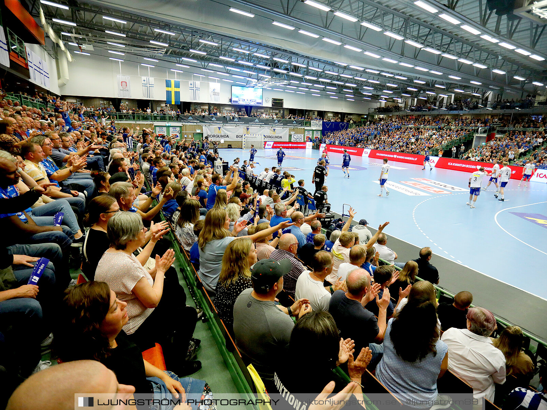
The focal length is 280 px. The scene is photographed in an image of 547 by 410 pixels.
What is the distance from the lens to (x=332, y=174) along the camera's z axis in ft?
61.5

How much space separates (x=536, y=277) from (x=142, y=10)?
53.7 feet

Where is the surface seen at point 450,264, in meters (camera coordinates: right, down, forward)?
(4.11, 1.38, 6.34)

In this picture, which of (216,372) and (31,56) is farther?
(31,56)

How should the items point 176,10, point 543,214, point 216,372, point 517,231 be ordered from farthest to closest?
point 176,10 → point 543,214 → point 517,231 → point 216,372

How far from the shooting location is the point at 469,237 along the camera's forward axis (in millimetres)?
8087

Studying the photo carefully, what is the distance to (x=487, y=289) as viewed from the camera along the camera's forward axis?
5373mm

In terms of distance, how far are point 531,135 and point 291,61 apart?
72.9 ft

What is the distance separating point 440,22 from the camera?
13.7m

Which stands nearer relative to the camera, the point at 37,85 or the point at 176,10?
the point at 176,10

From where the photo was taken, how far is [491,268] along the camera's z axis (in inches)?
248

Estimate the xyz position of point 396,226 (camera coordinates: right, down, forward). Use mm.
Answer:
(3930, 672, 8779)

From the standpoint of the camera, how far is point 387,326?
2167mm

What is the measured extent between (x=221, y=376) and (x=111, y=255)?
1341 millimetres

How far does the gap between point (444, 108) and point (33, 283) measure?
42816 mm

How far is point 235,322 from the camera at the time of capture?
205 centimetres

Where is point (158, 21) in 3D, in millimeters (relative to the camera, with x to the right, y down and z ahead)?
(-7220, -11539, 17591)

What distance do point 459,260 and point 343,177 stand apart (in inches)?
452

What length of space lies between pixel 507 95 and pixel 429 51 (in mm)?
21088

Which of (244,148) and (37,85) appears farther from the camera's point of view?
(244,148)

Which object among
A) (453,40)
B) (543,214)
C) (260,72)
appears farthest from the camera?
(260,72)

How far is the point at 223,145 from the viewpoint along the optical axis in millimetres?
35186

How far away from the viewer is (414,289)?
8.52 feet
